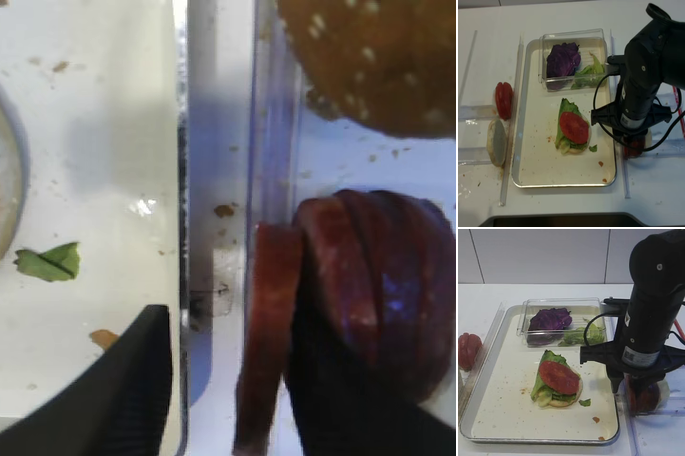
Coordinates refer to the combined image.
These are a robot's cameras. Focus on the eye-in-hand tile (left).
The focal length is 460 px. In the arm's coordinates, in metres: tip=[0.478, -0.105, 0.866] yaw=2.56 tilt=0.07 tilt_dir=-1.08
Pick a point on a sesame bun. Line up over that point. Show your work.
Sesame bun: pixel (419, 57)
Where the gripper would land: (238, 257)
Gap right in the picture ≈ 0.031 m
Gap up in the picture ≈ 0.069 m
Picture right, in the arm's axes = (cos(yaw), sin(yaw)) = (cos(2.56), sin(2.56)) = (-0.836, 0.549)
Picture up, in the arm's axes = (-sin(yaw), cos(yaw)) = (-0.549, -0.836)
Move = gap right × picture right + gap up × picture up = 0.031 × (-0.836, 0.549) + 0.069 × (-0.549, -0.836) = (-0.064, -0.041) m
New position = tip + move = (0.478, -0.105) + (-0.064, -0.041) = (0.414, -0.146) m
Distance to move = √((-0.064)² + (-0.041)²) = 0.076 m
Lined up before the move (within 0.02 m)? 0.076 ≥ 0.02, so no
